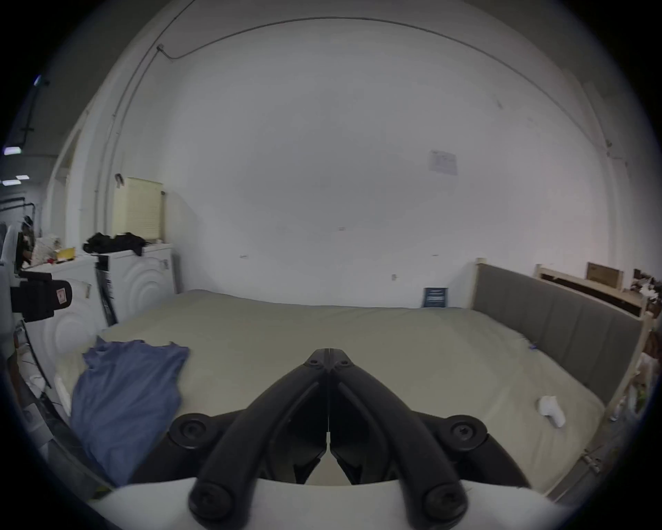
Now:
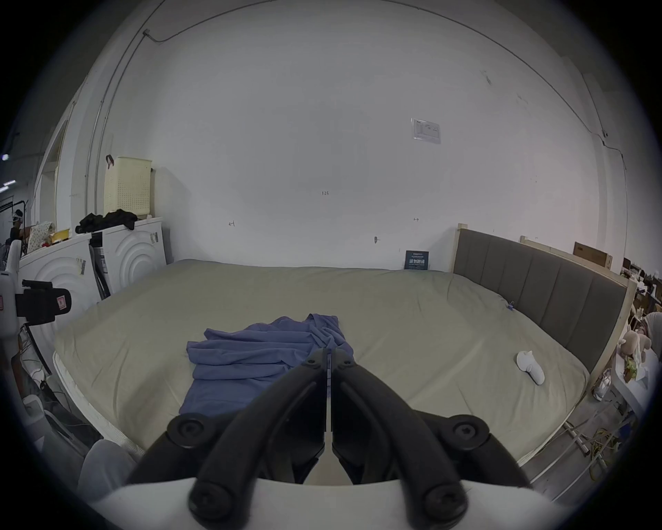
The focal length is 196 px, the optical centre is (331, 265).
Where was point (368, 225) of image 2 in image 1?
[386, 262]
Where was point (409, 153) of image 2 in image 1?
[427, 186]
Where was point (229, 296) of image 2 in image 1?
[241, 340]
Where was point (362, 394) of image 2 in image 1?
on the gripper
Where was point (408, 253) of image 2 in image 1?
[426, 290]
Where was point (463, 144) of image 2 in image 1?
[479, 173]
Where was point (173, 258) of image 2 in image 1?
[183, 287]
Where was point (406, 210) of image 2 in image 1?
[424, 246]
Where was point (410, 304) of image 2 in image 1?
[433, 351]
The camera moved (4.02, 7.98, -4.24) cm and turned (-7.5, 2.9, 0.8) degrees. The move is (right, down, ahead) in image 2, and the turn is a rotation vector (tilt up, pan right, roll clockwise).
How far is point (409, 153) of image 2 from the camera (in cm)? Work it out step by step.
Match in image 1: (427, 186)
Lens distortion: too large to triangulate
Estimated depth ≈ 108.5 cm
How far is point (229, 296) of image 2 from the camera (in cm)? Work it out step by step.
Match in image 1: (241, 340)
Lens distortion: too large to triangulate
Estimated depth ≈ 74.5 cm
